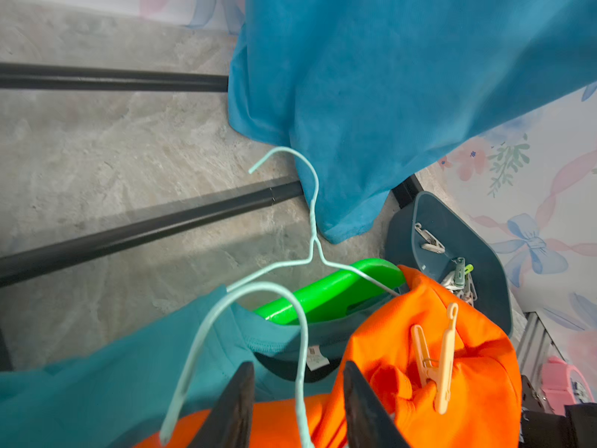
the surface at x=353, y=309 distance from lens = 0.26 metres
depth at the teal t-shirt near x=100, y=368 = 0.12 metres
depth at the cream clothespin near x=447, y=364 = 0.19 metres
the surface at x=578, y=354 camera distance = 0.57 metres
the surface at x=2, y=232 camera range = 0.20 metres
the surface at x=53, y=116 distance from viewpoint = 0.24 metres
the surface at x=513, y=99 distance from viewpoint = 0.20 metres
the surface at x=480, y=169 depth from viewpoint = 0.62 metres
